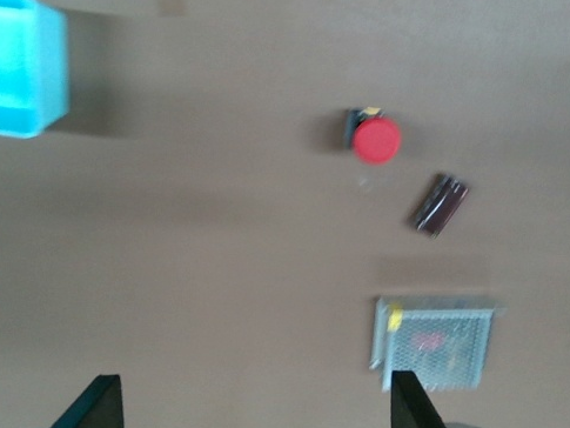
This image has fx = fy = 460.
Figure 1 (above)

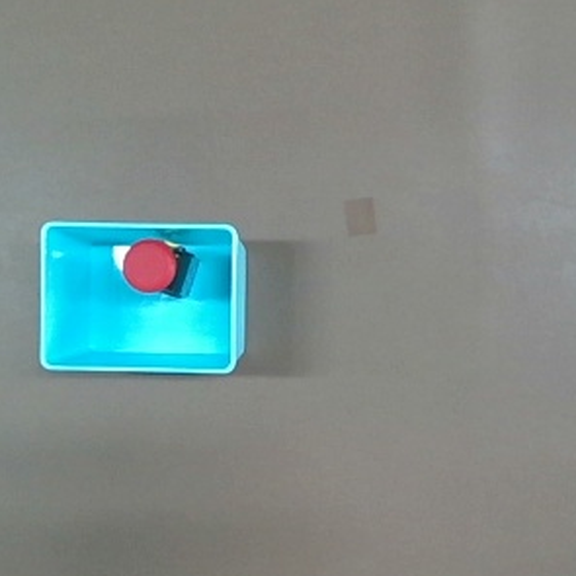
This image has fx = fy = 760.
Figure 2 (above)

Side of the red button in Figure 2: left.
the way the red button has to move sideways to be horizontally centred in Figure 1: left.
